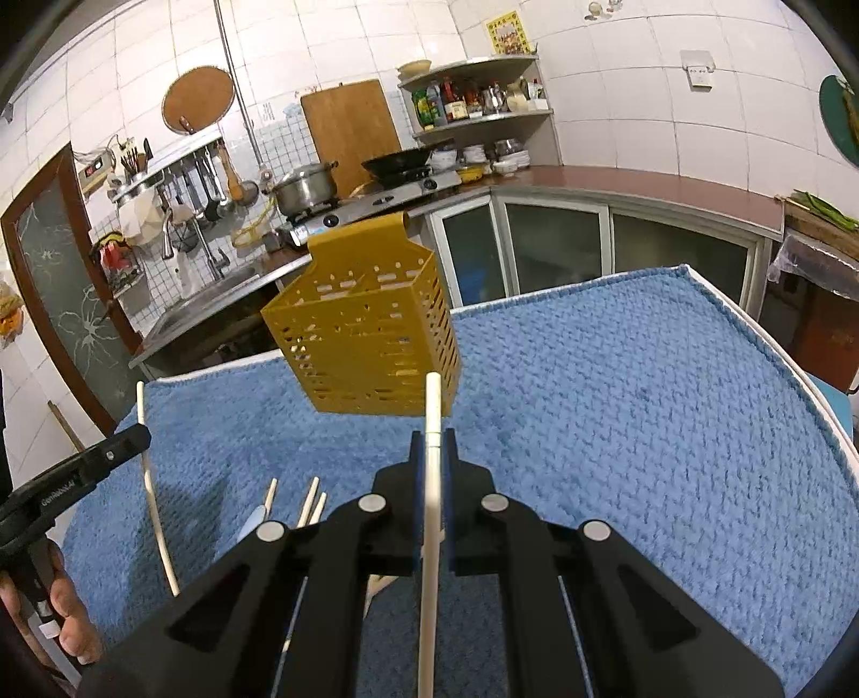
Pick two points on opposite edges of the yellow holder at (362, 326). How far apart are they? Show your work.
True span: about 18.5 cm
Opposite edges: (334, 229), (381, 414)
Span in the image = sqrt((381 - 334)^2 + (414 - 229)^2) = 191 px
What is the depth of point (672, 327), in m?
0.304
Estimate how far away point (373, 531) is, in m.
0.066
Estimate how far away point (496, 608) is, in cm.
15.2
